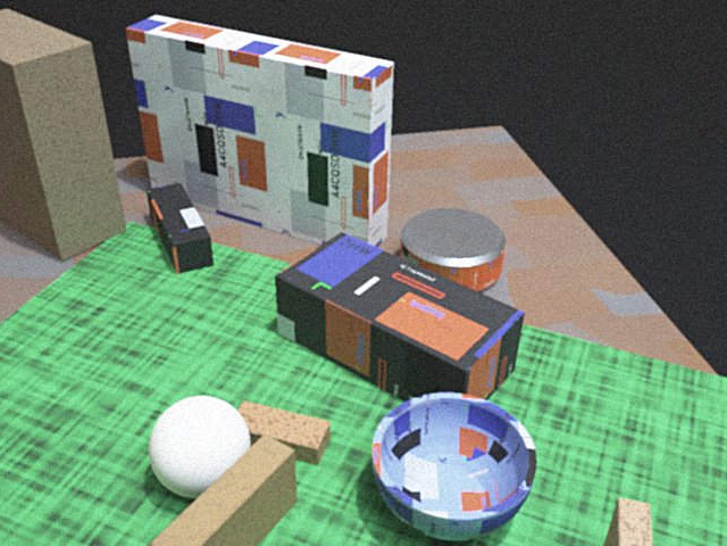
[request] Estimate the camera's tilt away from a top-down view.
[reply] 55 deg
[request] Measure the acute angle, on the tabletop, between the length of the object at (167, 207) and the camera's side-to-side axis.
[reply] 65 deg
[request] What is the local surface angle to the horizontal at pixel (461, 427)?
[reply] 68 deg
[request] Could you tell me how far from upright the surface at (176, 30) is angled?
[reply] 90 deg
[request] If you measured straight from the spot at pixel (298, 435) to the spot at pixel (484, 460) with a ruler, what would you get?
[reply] 11.3cm
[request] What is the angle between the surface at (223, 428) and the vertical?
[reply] 52 deg
